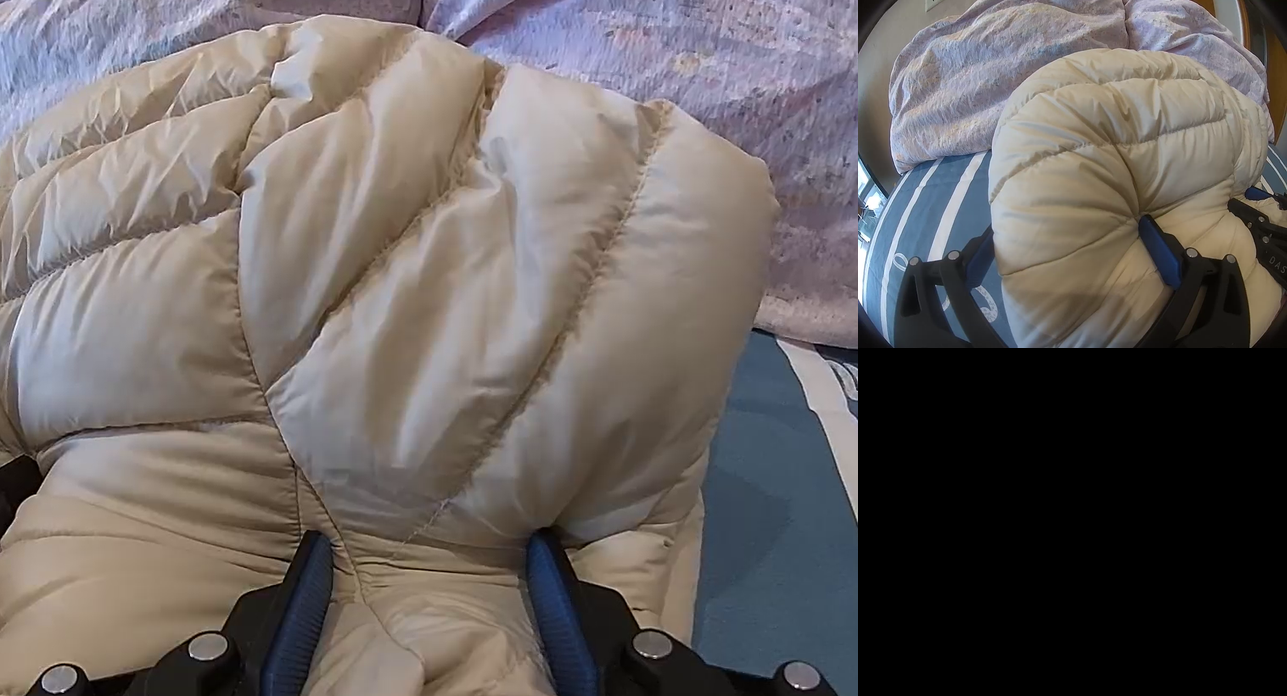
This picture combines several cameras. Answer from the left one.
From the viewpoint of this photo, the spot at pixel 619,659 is 7 centimeters away.
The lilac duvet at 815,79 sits 18 centimeters from the camera.
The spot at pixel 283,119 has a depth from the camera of 11 centimeters.
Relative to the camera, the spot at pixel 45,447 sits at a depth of 12 centimeters.
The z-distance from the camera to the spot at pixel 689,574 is 11 centimeters.
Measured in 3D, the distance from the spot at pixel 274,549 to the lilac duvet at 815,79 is 29 centimeters.
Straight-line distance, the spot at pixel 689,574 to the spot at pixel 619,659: 5 centimeters.
